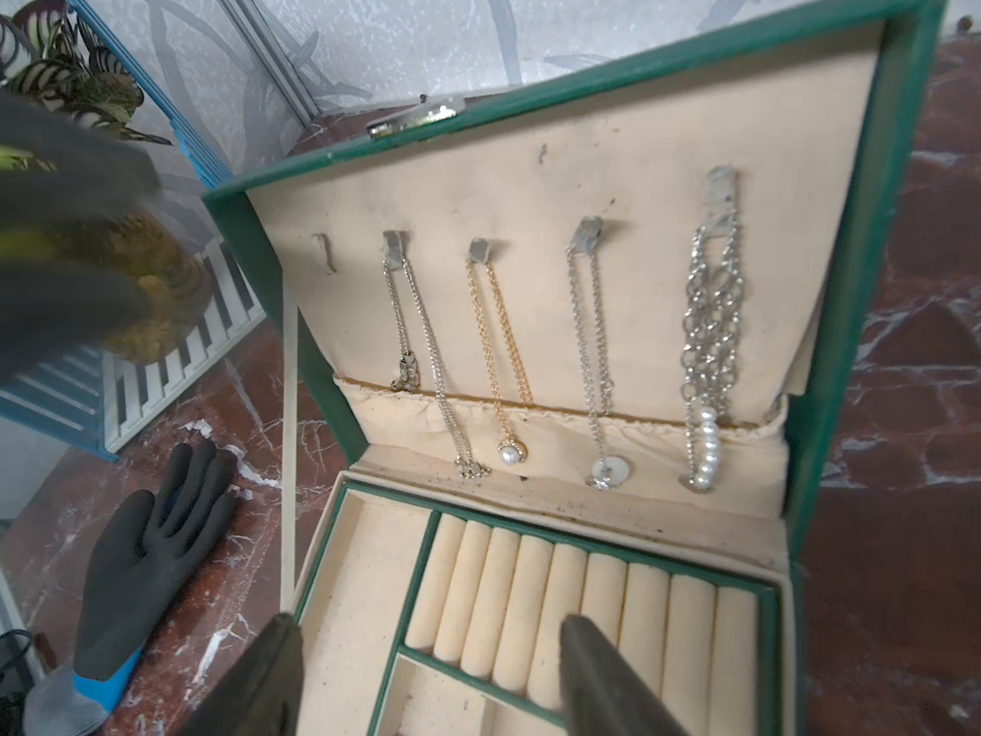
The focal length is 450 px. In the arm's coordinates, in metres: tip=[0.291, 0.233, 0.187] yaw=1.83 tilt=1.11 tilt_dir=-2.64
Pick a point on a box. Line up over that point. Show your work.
Box: pixel (788, 96)
Where the gripper would land: (583, 673)
Offset right in the image ~ 0.099 m
Offset up in the image ~ 0.101 m
Image right, in the arm's axes = (cos(yaw), sin(yaw)) = (cos(1.83), sin(1.83)) = (-0.256, 0.967)
Image up, in the arm's axes = (-sin(yaw), cos(yaw)) = (-0.967, -0.256)
Move = offset right * image right + offset up * image up = 0.099 * (-0.256, 0.967) + 0.101 * (-0.967, -0.256) = (-0.123, 0.070) m
New position = tip + move = (0.291, 0.233) + (-0.123, 0.070) = (0.168, 0.303) m
Distance to move = sqrt((-0.123)**2 + 0.070**2) = 0.142 m
Lined up to begin with (within 0.02 m)? 0.142 >= 0.02, so no
